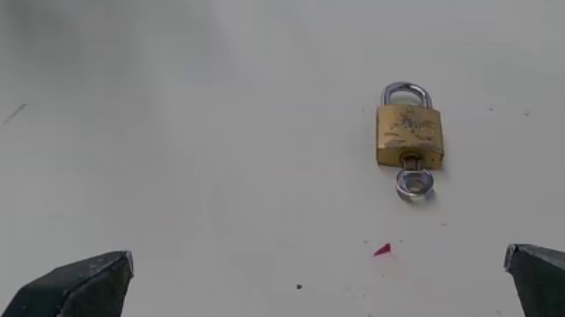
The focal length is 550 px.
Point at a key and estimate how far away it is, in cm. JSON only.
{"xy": [412, 180], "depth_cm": 20.2}
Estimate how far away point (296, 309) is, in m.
0.18
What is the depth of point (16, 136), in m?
0.24
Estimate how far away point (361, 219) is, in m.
0.20
